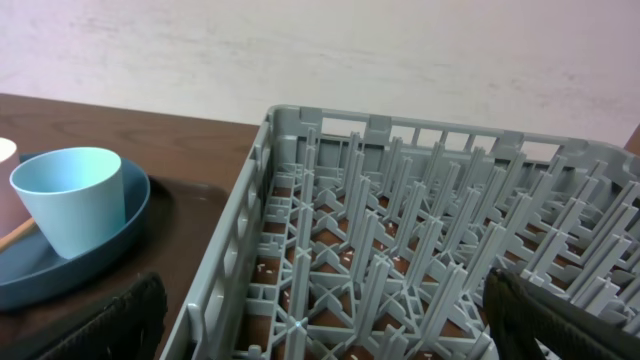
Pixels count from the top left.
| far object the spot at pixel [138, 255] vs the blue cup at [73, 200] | spot at pixel [138, 255] |
